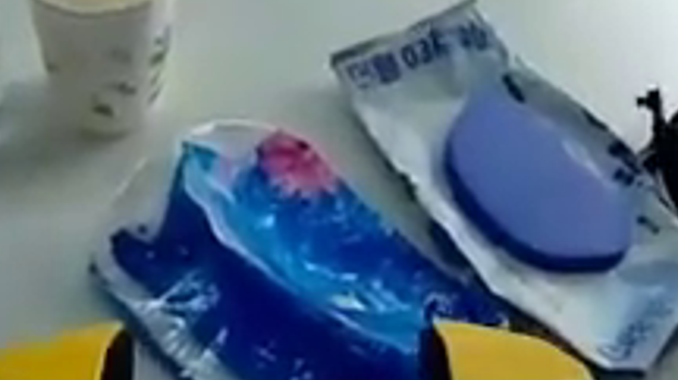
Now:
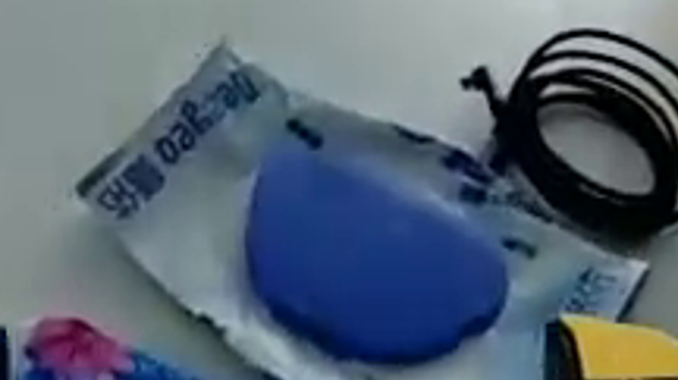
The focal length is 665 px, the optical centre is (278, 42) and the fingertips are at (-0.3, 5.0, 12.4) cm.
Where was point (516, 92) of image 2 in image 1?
[675, 120]
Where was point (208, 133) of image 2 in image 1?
[442, 57]
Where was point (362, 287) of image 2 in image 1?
[524, 203]
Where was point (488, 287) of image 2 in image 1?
[616, 240]
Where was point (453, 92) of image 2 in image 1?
[629, 104]
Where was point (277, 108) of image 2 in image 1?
[498, 62]
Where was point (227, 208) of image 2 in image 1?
[440, 114]
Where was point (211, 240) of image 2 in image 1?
[423, 130]
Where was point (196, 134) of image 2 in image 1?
[434, 54]
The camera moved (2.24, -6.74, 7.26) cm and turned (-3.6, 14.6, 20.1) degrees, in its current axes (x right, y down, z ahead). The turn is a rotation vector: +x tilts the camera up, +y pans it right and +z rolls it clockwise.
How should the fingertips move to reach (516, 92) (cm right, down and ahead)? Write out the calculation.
Match in image 1: (675, 120)
Lens distortion: too large to triangulate
Estimated depth: about 30.3 cm
Right of the camera: about 11.4 cm
Down from the camera: about 2.4 cm
From the fingertips = (right, down, depth) - fingertips = (11.4, 2.4, 30.3) - (-0.3, 5.0, 12.4) = (11.7, -2.6, 17.9) cm
Between the fingers? no
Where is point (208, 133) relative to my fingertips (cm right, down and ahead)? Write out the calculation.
Match in image 1: (442, 57)
Lens distortion: small
With the camera's turn undone = (442, 57) rotated by (3.6, -14.6, -20.1) degrees = (261, -11)
Parallax in y = -11 - 133 = -144 px
Pixels from centre = -11 - 42 = -53 px
Depth = (focal length * move down - pixels from centre * move ahead) / parallax = (665 * (-6.74) - (-53) * 7.26) / (-144) = (-4482.1 - (-384.78)) / (-144) = -4097.32 / (-144) = 28.5 cm
Right of the camera = (x - centre x) * depth / focal length = (208 - 278) * 28.5 / 665 = -3.0 cm
Down from the camera = (y - centre y) * depth / focal length = (133 - 42) * 28.5 / 665 = 3.9 cm
From the fingertips = (right, down, depth) - fingertips = (-3.0, 3.9, 28.5) - (-0.3, 5.0, 12.4) = (-2.7, -1.1, 16.1) cm
Between the fingers? no
